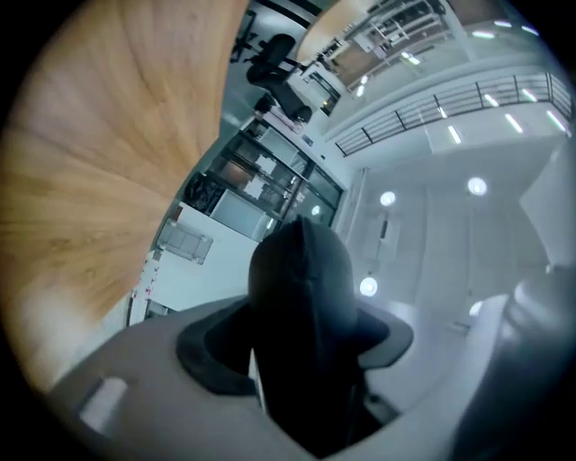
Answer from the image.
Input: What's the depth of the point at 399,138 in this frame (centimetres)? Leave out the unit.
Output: 289
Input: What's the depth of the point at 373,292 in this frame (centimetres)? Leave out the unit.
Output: 306
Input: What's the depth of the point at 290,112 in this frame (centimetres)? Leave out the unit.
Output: 108
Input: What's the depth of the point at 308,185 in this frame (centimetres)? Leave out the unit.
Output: 417
